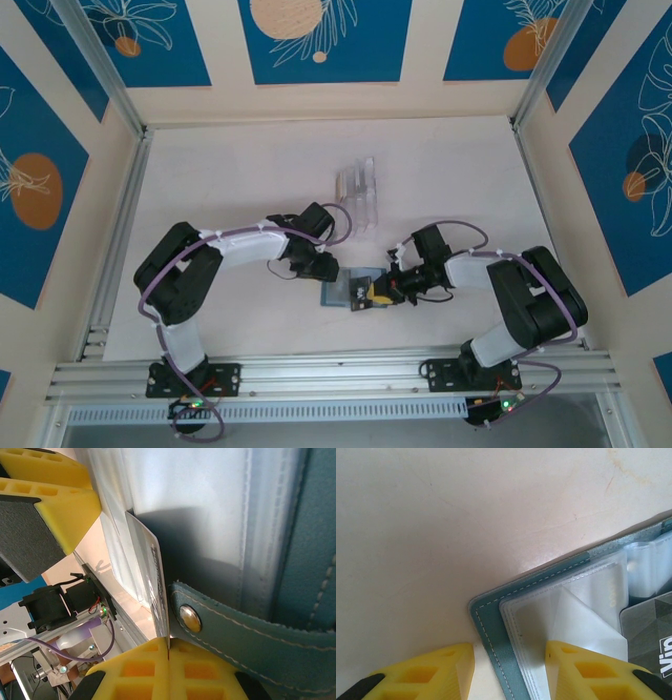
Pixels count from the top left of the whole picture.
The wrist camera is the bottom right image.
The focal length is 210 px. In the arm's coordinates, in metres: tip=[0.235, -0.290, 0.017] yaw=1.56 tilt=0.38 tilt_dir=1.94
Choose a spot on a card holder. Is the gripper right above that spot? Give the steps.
Card holder: pixel (491, 629)
Spot straight below the gripper: (507, 650)
Offset right in the picture ≈ -0.007 m
Offset up in the picture ≈ 0.012 m
Picture right, in the arm's axes = (cos(yaw), sin(yaw)) = (cos(1.56), sin(1.56)) = (0.011, 1.000)
Picture up, in the arm's axes = (-sin(yaw), cos(yaw)) = (-1.000, 0.011)
Move = offset right × picture right + offset up × picture up = -0.007 × (0.011, 1.000) + 0.012 × (-1.000, 0.011) = (-0.012, -0.007) m
New position = tip + move = (0.235, -0.290) + (-0.012, -0.007) = (0.223, -0.297) m
Length of the move = √((-0.012)² + (-0.007)²) = 0.014 m
Lined up (within 0.02 m)? 0.014 < 0.02, so yes
